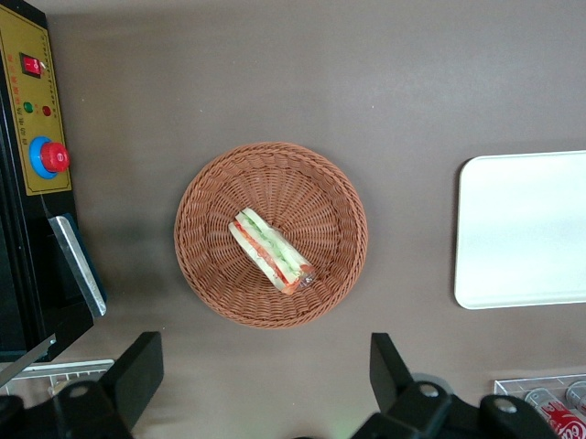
<question>How far should the hand move laterally to line up with the round reddish-brown basket at pixel column 206, row 198?</question>
<answer>Left by 12.4 cm.</answer>
<question>The round reddish-brown basket at pixel column 206, row 198: how far in front of the fingers, along the direction the hand points?</question>
<answer>Around 39.8 cm.</answer>
<question>I need to know whether the sandwich at pixel column 272, row 249 is less than 22 cm from the hand's fingertips. (Y/N)</question>
<answer>N.</answer>
